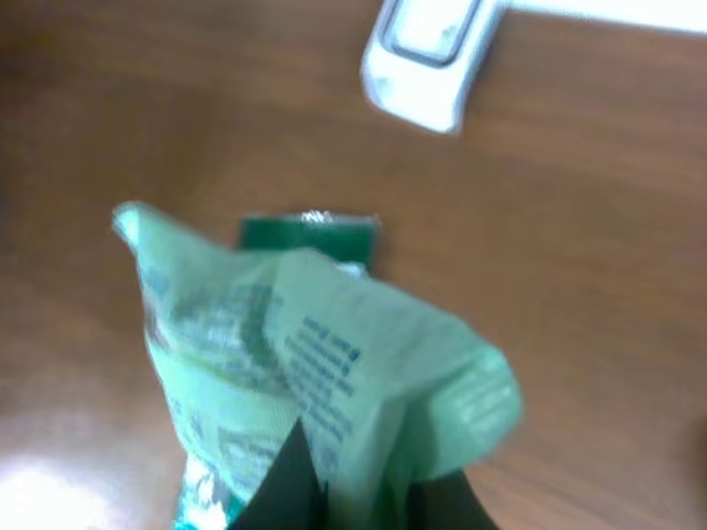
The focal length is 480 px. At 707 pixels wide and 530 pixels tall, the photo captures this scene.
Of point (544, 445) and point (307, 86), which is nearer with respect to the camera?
point (544, 445)

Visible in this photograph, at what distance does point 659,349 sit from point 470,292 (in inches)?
5.79

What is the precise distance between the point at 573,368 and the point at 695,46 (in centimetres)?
30.1

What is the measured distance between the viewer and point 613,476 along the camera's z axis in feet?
1.14

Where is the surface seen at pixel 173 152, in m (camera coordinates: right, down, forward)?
(-0.198, -0.124, 0.525)

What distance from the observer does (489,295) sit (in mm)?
401

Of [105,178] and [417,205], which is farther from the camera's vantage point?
[105,178]

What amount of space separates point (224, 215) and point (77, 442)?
26.4 cm

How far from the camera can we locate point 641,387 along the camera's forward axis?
1.165ft

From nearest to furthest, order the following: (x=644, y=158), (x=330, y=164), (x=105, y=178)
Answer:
(x=644, y=158)
(x=330, y=164)
(x=105, y=178)

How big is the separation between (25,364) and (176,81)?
349mm

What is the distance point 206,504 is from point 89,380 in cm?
18.2

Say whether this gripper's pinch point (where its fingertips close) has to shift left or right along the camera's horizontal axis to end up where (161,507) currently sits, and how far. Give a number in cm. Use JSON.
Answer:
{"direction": "left", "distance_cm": 17.3}

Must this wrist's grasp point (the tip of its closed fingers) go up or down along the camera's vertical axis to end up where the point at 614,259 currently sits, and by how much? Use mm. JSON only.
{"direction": "up", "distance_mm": 39}

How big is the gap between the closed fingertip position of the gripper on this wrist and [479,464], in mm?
317

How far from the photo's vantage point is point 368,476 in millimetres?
66

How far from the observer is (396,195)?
444 millimetres

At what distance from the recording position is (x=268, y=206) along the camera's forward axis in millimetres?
476

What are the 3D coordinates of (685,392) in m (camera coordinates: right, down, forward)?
(0.246, 0.094, 0.347)

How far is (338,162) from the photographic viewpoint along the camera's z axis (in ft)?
1.54

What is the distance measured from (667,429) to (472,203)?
22.9 cm

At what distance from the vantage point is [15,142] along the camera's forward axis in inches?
23.31

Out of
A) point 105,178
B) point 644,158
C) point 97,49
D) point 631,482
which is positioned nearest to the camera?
point 631,482

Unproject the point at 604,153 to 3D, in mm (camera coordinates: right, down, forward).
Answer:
(215, -95, 404)

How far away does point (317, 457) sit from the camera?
7.2 cm

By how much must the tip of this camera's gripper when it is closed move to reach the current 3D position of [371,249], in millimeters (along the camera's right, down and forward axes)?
(16, -48, 331)

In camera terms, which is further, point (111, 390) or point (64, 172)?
point (64, 172)
